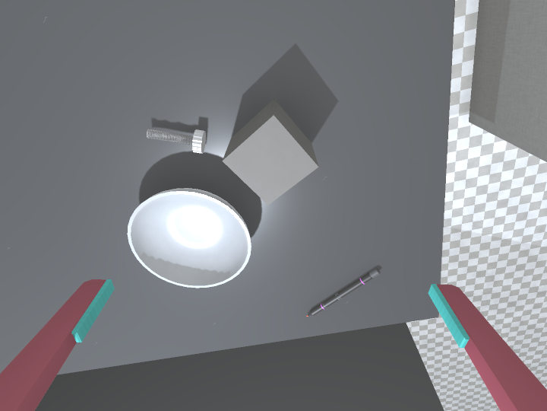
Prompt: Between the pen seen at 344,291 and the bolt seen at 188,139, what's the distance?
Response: Somewhere around 24.3 centimeters.

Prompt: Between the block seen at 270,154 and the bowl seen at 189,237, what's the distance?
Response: Somewhere around 15.0 centimeters.

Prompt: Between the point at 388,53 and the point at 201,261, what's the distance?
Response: Somewhere around 25.9 centimeters.

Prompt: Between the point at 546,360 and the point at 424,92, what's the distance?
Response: Somewhere around 195.6 centimeters.

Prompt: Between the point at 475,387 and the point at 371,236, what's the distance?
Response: Somewhere around 189.2 centimeters.

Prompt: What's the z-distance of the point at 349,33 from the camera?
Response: About 22.0 centimeters.

